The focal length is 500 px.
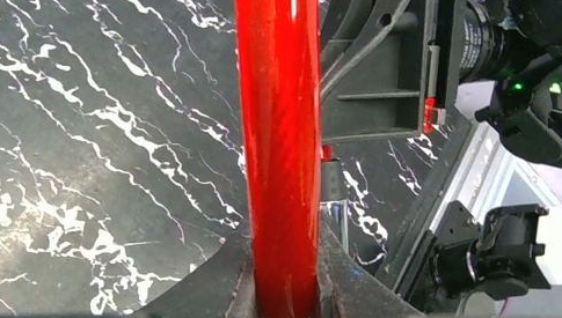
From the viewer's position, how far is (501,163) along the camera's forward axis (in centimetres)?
75.6

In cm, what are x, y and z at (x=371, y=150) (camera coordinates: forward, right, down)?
(62.3, 11.3, -1.0)

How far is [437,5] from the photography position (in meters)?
0.26

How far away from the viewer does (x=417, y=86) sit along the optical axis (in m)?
0.26

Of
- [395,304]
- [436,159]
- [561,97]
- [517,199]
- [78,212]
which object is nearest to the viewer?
[395,304]

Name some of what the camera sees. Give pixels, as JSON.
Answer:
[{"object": "cable", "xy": [276, 59]}]

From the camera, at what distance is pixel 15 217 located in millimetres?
395

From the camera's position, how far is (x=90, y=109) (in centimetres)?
45.6

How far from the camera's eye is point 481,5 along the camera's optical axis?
0.979 feet

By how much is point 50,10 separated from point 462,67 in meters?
0.37

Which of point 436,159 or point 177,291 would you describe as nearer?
point 177,291

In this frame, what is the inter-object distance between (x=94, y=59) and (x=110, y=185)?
0.403 feet

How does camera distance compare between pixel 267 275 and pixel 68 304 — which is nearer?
pixel 267 275

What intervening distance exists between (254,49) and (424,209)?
1.969ft

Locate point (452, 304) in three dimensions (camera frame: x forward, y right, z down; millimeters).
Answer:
(596, 208, 177)

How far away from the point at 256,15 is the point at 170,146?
423mm

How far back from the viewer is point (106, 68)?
0.48 meters

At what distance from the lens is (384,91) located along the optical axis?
263 millimetres
